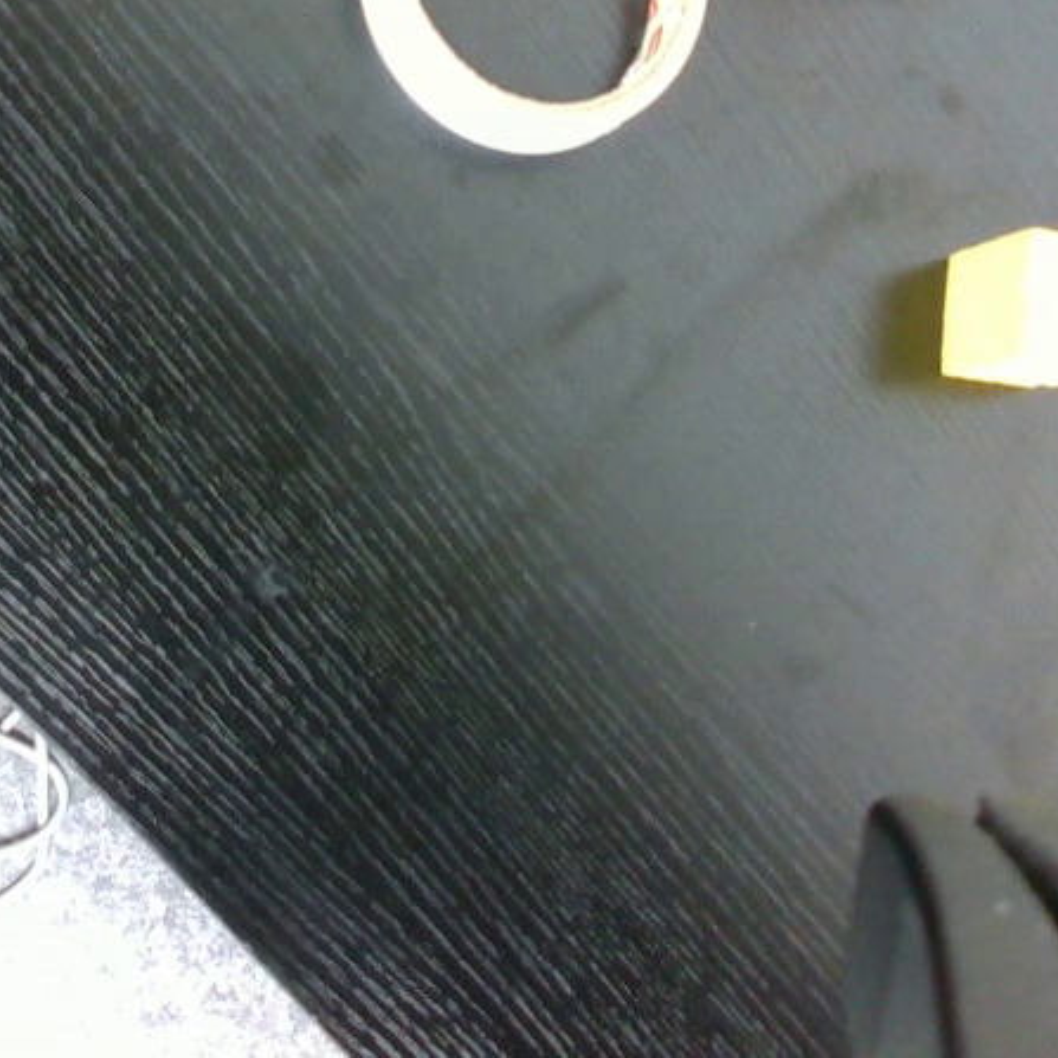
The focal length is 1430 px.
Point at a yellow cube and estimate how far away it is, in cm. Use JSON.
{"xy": [1040, 304], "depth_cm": 41.0}
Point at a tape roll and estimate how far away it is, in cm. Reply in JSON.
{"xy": [536, 27], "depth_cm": 40.5}
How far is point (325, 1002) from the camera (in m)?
0.375
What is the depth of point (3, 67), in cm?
35.5
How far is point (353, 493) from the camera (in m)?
0.380
